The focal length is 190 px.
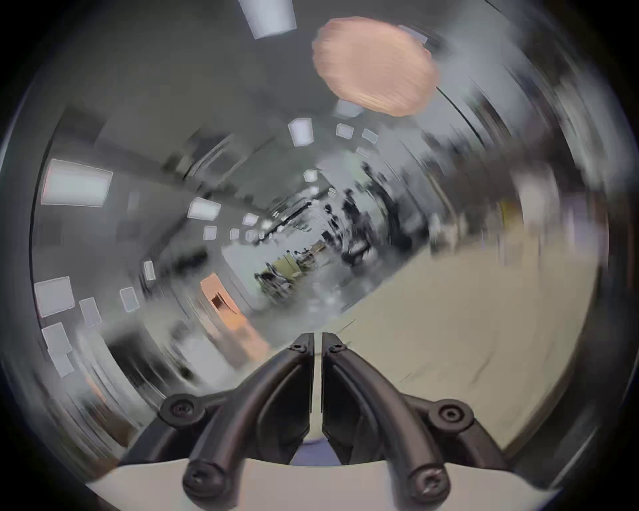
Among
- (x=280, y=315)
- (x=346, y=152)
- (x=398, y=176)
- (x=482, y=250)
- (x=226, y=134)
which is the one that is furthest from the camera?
(x=346, y=152)

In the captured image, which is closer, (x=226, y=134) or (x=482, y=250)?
(x=482, y=250)

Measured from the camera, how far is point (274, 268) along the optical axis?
7.204 m

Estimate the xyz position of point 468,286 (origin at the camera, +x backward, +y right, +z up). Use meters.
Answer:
(-0.635, 0.631, -0.129)

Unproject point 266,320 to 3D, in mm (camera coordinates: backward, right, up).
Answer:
(-4631, -1399, -1675)

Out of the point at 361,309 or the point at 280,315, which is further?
the point at 280,315

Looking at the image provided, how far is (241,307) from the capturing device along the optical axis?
694.9 centimetres

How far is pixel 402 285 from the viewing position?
1.071m

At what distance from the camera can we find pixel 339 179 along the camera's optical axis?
6.382 metres

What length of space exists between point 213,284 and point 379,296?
24.130ft

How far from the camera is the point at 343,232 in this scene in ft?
15.096

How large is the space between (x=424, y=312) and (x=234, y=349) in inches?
165.87

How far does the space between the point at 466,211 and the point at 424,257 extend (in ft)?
1.567

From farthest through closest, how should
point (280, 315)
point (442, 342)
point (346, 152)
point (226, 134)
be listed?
1. point (346, 152)
2. point (280, 315)
3. point (226, 134)
4. point (442, 342)

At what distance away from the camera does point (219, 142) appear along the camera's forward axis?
2545 mm

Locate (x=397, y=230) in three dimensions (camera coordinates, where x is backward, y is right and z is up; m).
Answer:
(-2.913, 1.279, 0.425)

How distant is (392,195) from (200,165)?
329.3 cm

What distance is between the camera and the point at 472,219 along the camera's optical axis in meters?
1.035

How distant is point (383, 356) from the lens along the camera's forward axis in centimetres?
62.6

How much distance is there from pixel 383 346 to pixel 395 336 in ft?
0.222

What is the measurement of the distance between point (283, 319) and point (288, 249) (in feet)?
12.910

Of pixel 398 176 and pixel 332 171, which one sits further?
pixel 332 171

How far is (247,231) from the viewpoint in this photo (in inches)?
282.36
